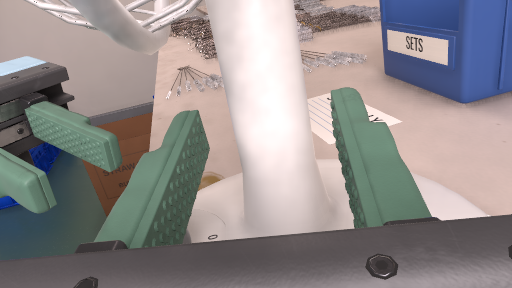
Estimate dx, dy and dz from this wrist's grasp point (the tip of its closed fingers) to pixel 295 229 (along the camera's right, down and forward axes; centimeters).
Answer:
(1.3, 4.7, 0.8)

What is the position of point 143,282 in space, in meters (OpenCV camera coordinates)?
(-0.019, 0.024, 0.063)

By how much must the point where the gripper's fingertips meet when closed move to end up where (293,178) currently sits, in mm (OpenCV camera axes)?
(11, 24, 3)

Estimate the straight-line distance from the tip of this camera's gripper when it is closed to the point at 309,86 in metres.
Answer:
0.357

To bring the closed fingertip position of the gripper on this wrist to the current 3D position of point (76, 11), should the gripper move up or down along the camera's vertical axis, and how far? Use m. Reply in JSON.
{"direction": "up", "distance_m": 0.023}

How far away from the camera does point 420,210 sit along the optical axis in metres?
0.082

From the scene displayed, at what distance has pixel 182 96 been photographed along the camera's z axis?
1.863ft

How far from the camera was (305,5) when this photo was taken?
3.917ft

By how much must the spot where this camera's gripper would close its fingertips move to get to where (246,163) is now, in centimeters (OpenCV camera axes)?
(-0.9, 1.8, 0.6)

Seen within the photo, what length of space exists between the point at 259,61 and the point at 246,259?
86 mm

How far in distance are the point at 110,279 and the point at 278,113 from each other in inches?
3.62

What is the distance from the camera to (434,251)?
0.058 m

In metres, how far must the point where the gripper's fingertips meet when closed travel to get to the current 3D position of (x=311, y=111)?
0.267

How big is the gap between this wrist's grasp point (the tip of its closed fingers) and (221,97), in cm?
38.1

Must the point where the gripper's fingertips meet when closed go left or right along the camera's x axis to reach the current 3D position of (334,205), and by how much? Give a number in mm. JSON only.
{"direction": "right", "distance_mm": 34}

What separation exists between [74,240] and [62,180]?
27.64 inches

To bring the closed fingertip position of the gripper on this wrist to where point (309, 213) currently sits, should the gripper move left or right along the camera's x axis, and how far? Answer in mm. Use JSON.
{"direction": "right", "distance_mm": 19}

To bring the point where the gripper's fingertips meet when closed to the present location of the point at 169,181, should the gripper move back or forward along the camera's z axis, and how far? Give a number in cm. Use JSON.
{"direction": "back", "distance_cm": 4.1}

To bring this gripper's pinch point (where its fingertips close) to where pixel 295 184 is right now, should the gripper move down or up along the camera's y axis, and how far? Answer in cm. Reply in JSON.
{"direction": "down", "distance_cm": 2.7}

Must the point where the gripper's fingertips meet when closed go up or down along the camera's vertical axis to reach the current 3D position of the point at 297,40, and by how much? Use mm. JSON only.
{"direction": "up", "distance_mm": 30}
